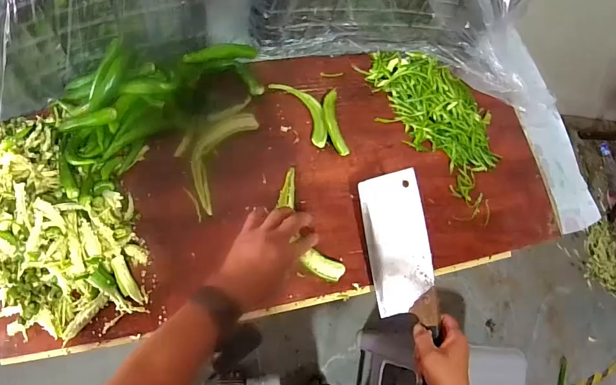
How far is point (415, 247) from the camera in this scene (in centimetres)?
49.2

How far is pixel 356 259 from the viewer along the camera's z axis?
585 millimetres

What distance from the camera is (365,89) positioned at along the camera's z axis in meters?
0.657

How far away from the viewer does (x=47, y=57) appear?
465 millimetres

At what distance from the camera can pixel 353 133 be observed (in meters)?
0.632

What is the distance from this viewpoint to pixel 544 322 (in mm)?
1367

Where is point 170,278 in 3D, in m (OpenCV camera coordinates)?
(-0.182, 0.112, 0.497)

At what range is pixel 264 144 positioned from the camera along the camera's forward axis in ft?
1.946

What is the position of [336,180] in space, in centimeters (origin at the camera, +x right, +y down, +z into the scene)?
(4.3, -1.9, 60.7)

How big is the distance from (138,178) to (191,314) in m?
0.262

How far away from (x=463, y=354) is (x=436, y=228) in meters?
0.221

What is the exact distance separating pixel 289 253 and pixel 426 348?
0.661 ft

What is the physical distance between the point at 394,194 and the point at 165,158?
325 mm

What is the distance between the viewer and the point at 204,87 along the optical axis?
1.945 feet

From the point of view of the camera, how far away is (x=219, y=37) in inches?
24.57

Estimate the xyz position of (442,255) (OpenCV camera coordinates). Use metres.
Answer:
(0.217, 0.090, 0.610)

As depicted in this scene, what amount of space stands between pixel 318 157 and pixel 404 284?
22.7 cm
